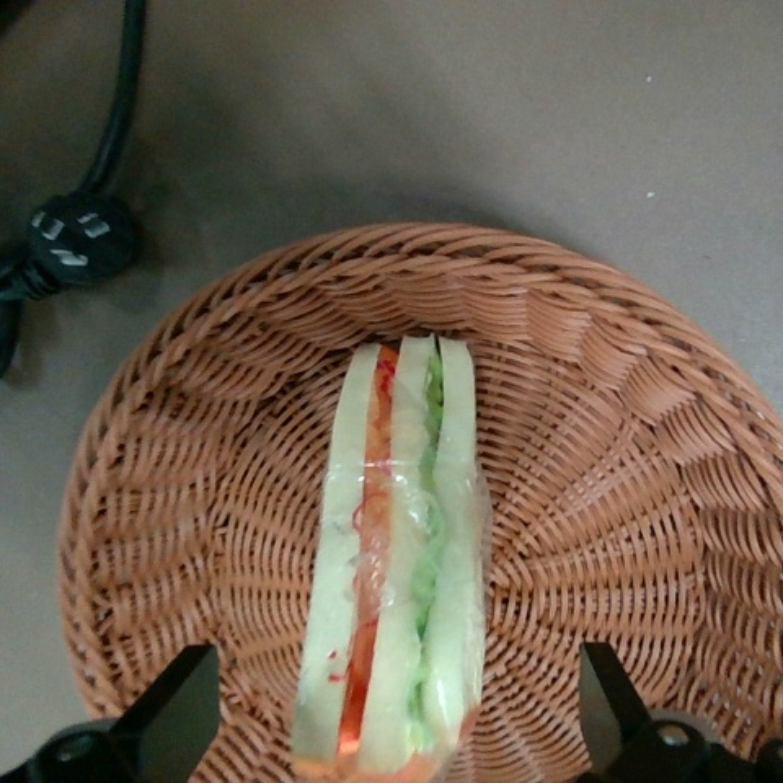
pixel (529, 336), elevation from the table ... 1 inch
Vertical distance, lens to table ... 10 inches
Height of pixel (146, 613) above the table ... 2 inches
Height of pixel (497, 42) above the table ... 0 inches
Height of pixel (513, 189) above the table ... 0 inches
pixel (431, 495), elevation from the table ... 3 inches
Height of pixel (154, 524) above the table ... 2 inches
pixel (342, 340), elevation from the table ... 1 inch
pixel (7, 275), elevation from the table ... 1 inch
